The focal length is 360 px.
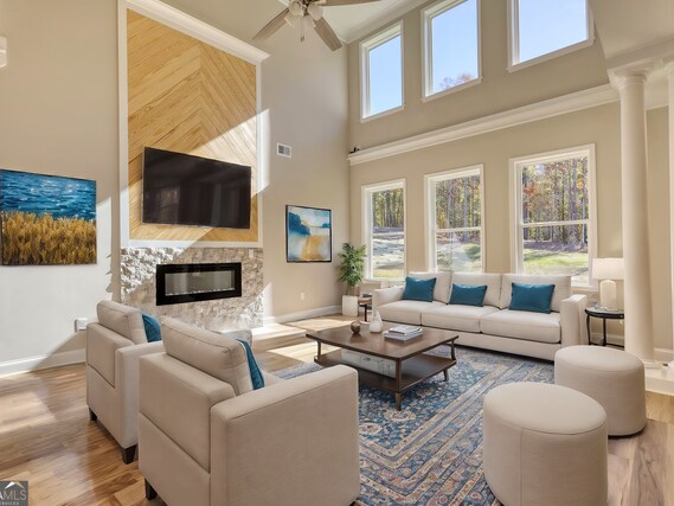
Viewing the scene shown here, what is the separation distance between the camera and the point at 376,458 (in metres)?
2.14

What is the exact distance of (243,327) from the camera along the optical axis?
216 inches

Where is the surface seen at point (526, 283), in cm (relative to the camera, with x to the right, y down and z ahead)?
(244, 40, 463)

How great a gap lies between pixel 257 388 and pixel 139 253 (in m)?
3.63

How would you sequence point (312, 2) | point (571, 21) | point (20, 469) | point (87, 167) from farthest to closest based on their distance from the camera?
point (571, 21) > point (87, 167) > point (312, 2) > point (20, 469)

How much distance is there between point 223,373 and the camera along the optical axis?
143 centimetres

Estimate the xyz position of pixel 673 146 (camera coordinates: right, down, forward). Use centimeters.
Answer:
(306, -97, 329)

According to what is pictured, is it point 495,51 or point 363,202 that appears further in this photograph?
point 363,202

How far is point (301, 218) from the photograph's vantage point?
6467mm

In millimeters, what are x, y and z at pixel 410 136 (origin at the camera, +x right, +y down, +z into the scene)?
(1329, -2108, 6502)

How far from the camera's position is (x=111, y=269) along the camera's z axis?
4.25m

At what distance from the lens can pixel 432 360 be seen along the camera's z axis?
11.3 ft

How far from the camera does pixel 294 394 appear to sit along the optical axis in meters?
1.41

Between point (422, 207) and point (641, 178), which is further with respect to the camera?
point (422, 207)

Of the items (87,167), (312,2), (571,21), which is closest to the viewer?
(312,2)

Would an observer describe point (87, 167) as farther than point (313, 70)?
No

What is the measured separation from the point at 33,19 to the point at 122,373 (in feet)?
13.4

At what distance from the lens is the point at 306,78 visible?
6.61 metres

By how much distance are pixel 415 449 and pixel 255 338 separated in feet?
11.0

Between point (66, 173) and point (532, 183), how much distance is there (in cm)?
593

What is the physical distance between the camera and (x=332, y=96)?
7.19 meters

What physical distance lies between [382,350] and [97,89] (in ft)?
14.3

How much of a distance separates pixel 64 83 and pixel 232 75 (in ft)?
7.41
